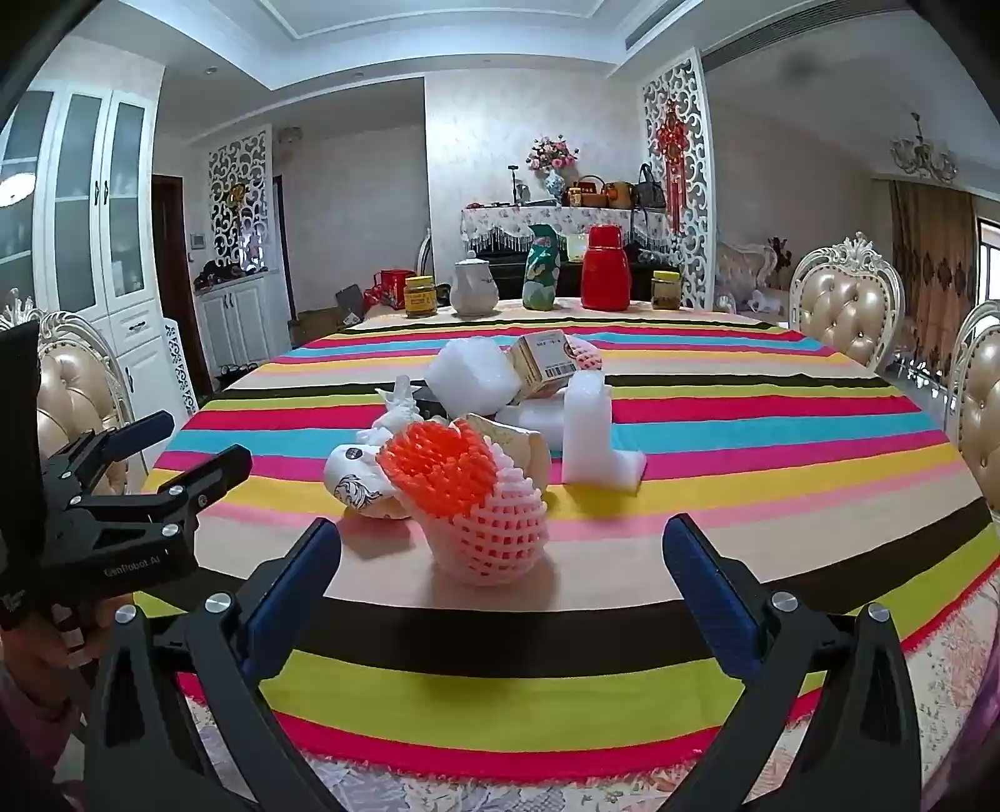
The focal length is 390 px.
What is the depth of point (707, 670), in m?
0.147
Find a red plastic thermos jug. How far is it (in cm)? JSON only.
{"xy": [605, 283], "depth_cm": 96.8}
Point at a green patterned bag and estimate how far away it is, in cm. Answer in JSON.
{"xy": [543, 258], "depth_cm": 96.7}
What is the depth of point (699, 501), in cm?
27.9
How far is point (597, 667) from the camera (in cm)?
16.3
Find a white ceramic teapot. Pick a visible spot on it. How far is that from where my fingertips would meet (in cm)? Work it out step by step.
Where the fingertips would meet: pixel (507, 518), depth ≈ 12.9 cm
White ceramic teapot: pixel (474, 292), depth ≈ 93.1 cm
Ahead = object depth - fingertip depth = 93.1 - 12.9 = 80.2 cm
Right of the fingertips ≈ -7.6 cm
Down from the fingertips ≈ -33.8 cm
Straight-line distance = √(ahead² + right² + down²) = √(80.2² + (-7.6)² + (-33.8)²) = 87.4 cm
